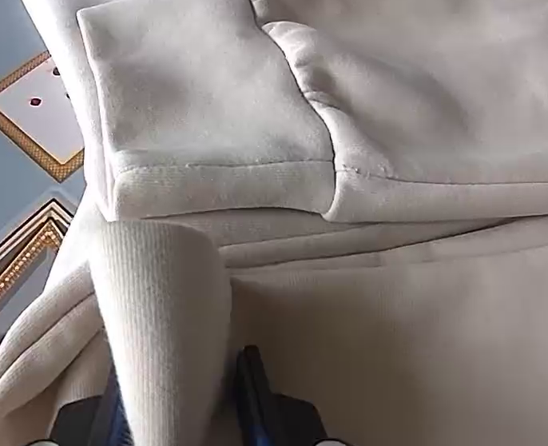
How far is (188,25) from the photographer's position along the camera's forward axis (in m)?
0.174

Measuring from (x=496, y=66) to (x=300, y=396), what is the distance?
17.2 cm

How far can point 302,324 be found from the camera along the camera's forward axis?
0.419 feet

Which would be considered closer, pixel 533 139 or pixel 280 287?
pixel 280 287

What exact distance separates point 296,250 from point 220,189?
0.027 metres

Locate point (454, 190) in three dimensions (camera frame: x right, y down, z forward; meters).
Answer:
(0.057, -0.010, 0.147)

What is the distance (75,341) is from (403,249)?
9.6 centimetres

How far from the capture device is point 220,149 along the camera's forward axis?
140mm

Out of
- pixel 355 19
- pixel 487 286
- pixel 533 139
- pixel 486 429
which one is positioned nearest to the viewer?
pixel 486 429

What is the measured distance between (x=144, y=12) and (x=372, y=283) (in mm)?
133

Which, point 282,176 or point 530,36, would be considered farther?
point 530,36

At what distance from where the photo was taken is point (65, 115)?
0.181 metres

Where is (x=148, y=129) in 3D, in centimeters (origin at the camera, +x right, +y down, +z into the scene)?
(-3.8, -3.0, 14.8)

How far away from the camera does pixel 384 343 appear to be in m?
0.129

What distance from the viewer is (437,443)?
0.117 meters

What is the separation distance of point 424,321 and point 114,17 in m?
0.156

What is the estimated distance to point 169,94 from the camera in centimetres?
15.9

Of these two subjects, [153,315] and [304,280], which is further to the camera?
[304,280]

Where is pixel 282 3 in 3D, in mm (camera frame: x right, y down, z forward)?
(6, -91, 190)

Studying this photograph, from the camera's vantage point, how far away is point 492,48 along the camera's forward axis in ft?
0.686

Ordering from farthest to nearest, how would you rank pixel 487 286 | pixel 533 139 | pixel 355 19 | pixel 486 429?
pixel 355 19
pixel 533 139
pixel 487 286
pixel 486 429

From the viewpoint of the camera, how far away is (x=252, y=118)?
0.152 meters

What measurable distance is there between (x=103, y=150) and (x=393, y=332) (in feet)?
0.336
